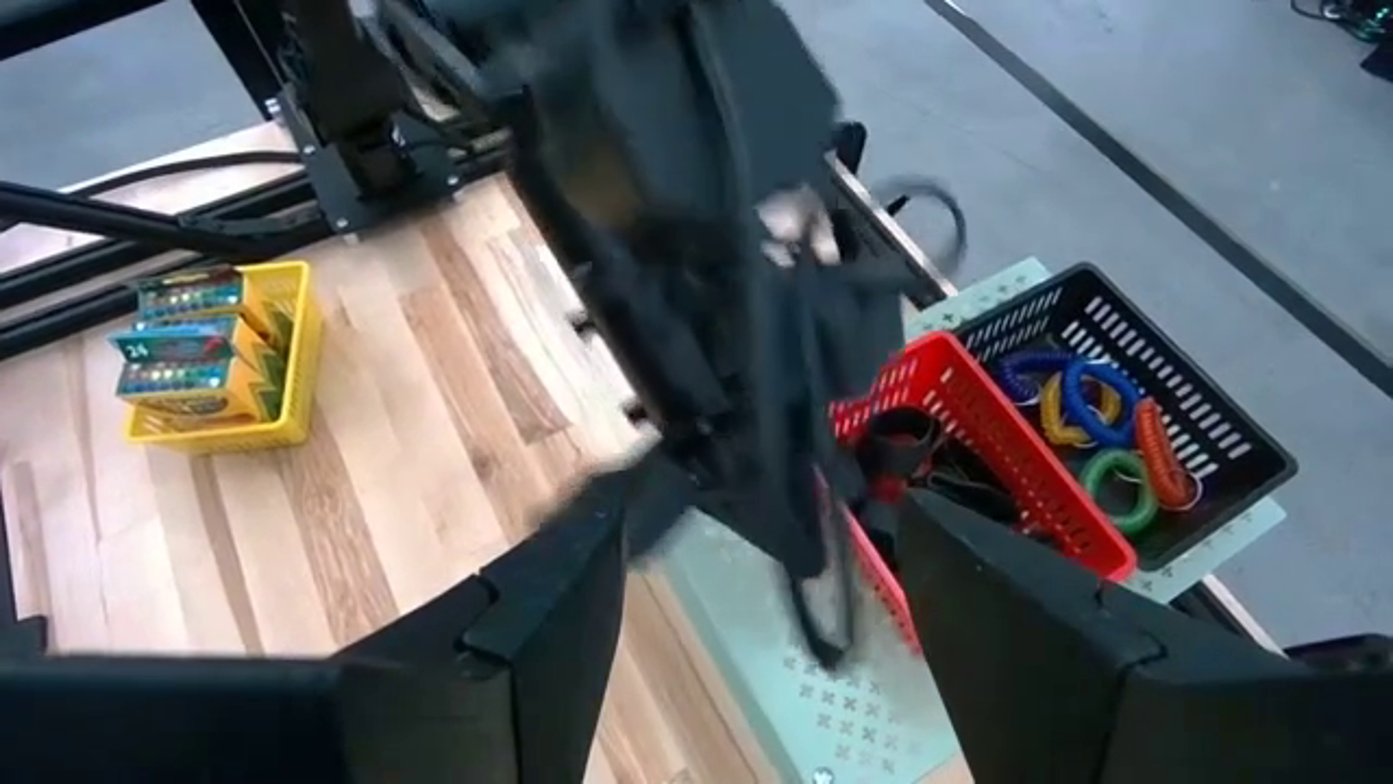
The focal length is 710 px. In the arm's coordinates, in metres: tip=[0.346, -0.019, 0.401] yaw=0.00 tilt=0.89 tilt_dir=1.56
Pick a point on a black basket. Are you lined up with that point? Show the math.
Black basket: pixel (1209, 425)
Where the gripper would land if lowered vertically: (708, 741)
Offset right in the picture ≈ 0.273 m
Offset up in the picture ≈ 0.142 m
Picture right, in the arm's axes = (cos(yaw), sin(yaw)) = (cos(0.00), sin(0.00)) = (1.000, 0.000)
Picture up, in the arm's axes = (-sin(yaw), cos(yaw)) = (0.000, 1.000)
Move = offset right * picture right + offset up * picture up = 0.273 * (1.000, 0.000) + 0.142 * (0.000, 1.000) = (0.273, 0.142) m
New position = tip + move = (0.346, -0.019) + (0.273, 0.142) = (0.619, 0.123) m
Distance to move = sqrt(0.273^2 + 0.142^2) = 0.308 m
Lined up (within 0.02 m)? 0.308 >= 0.02, so no
